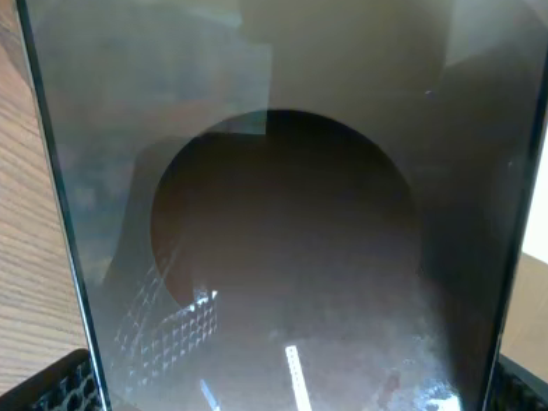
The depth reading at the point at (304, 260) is 7.6 centimetres.
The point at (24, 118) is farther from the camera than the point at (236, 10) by 11.0 centimetres.
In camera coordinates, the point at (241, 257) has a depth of 7.7 centimetres.
